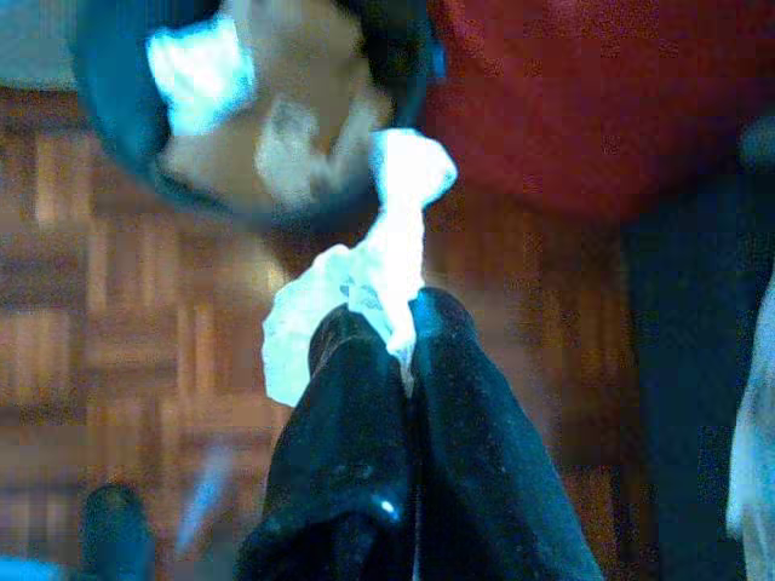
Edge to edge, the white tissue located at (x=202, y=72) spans 9.1 centimetres.
